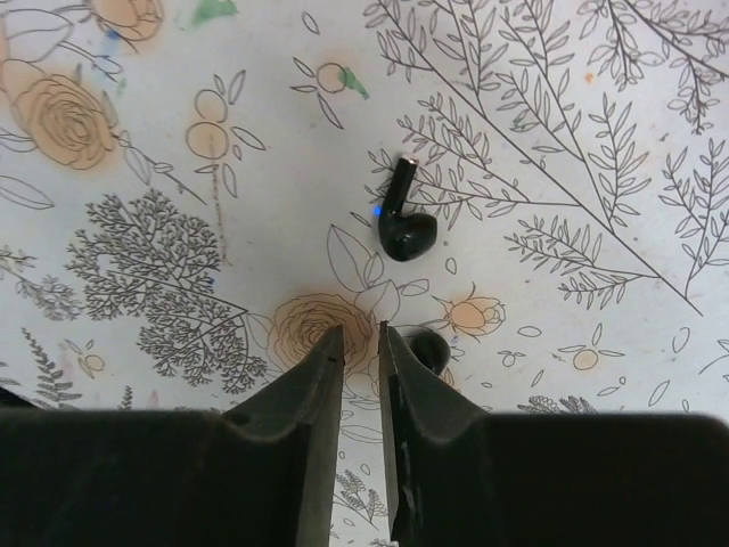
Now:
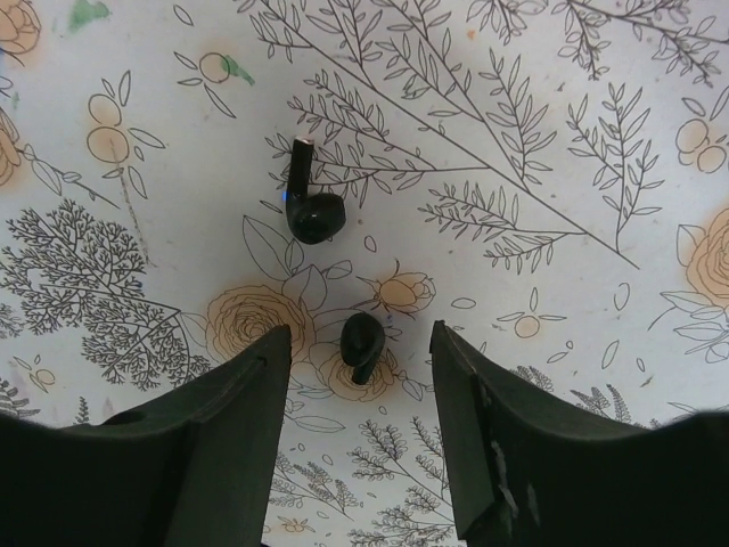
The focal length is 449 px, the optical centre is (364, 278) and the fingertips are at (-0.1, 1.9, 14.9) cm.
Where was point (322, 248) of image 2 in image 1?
[404, 265]
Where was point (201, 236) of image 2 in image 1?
[283, 240]
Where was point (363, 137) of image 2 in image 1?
[466, 162]
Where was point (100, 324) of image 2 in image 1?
[162, 316]
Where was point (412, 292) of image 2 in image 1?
[483, 316]
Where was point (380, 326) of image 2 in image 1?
[446, 345]
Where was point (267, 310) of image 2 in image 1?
[335, 319]
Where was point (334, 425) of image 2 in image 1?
[378, 436]
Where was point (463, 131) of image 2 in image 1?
[562, 168]
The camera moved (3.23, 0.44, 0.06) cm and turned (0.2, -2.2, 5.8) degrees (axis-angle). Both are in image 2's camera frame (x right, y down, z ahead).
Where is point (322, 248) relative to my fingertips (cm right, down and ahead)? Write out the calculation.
In image 1: (404, 265)
Lens distortion: small
Without the rotation = (404, 265) rotated by (-0.2, 2.2, -5.8) degrees = (420, 262)
Disparity in x = 420 − 322 = 98 px
Pixels from centre = 420 − 364 = 56 px
Depth = (focal length × move right − pixels from centre × move ahead) ÷ disparity = (449 × 3.23 − 56 × 0.06) ÷ 98 = (1450.27 − 3.36) ÷ 98 = 1446.91 ÷ 98 = 14.8 cm
Right of the camera = (x − centre x) × depth ÷ focal length = (322 − 364) × 14.8 ÷ 449 = -1.4 cm
Down from the camera = (y − centre y) × depth ÷ focal length = (248 − 278) × 14.8 ÷ 449 = -1.0 cm
Offset = (right, down, depth) − fingertips = (-1.4, -1.0, 14.8) − (-0.1, 1.9, 14.9) = (-1.3, -2.9, -0.1) cm
Would the fingertips close on that exact spot? no
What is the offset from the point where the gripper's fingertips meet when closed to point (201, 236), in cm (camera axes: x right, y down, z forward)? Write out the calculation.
In image 1: (283, 240)
Lens distortion: small
Without the rotation = (283, 240) rotated by (-0.2, 2.2, -5.8) degrees = (297, 249)
Disparity in x = 297 − 201 = 96 px
Pixels from centre = 297 − 364 = -67 px
Depth = (focal length × move right − pixels from centre × move ahead) ÷ disparity = (449 × 3.23 − (-67) × 0.06) ÷ 96 = (1450.27 − (-4.02)) ÷ 96 = 1454.29 ÷ 96 = 15.1 cm
Right of the camera = (x − centre x) × depth ÷ focal length = (201 − 364) × 15.1 ÷ 449 = -5.5 cm
Down from the camera = (y − centre y) × depth ÷ focal length = (236 − 278) × 15.1 ÷ 449 = -1.4 cm
Offset = (right, down, depth) − fingertips = (-5.5, -1.4, 15.1) − (-0.1, 1.9, 14.9) = (-5.4, -3.3, 0.2) cm
Would the fingertips close on that exact spot? no
